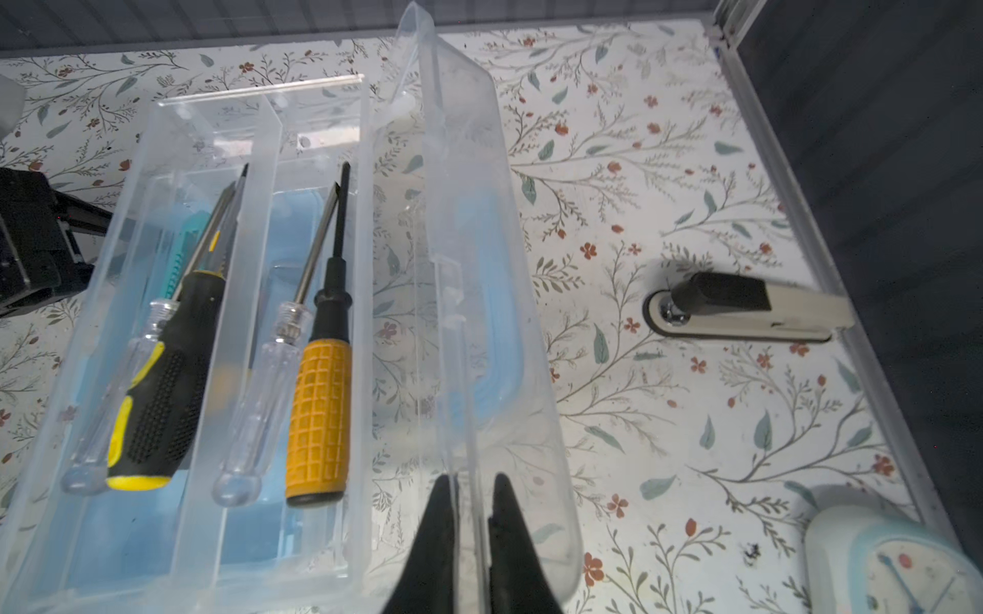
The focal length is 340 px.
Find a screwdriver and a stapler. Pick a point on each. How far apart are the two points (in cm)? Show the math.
Screwdriver: pixel (155, 427), depth ≈ 13.1 cm
Stapler: pixel (722, 305), depth ≈ 26.2 cm
Gap across the image ≈ 31.3 cm
Depth gap = 26.2 - 13.1 = 13.1 cm
Straight-line distance = sqrt(gap across the image^2 + depth gap^2) = sqrt(31.3^2 + 13.1^2) = 33.9 cm
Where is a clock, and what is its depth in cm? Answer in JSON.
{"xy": [878, 566], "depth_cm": 22.6}
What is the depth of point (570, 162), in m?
0.39
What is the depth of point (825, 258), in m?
0.38
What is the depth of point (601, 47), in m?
0.45
